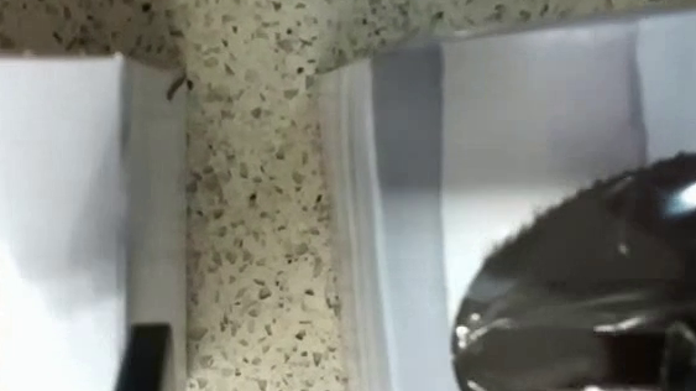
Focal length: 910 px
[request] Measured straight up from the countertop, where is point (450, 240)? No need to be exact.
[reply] 132mm
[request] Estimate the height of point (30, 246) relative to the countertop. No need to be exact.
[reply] 134mm
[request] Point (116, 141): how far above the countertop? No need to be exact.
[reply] 133mm
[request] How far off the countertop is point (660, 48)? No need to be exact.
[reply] 134mm
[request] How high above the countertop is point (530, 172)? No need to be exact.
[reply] 133mm
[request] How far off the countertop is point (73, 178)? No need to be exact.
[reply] 134mm
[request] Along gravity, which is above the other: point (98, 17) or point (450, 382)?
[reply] Point (450, 382)
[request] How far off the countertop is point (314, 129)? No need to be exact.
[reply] 0mm
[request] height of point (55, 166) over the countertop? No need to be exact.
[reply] 134mm
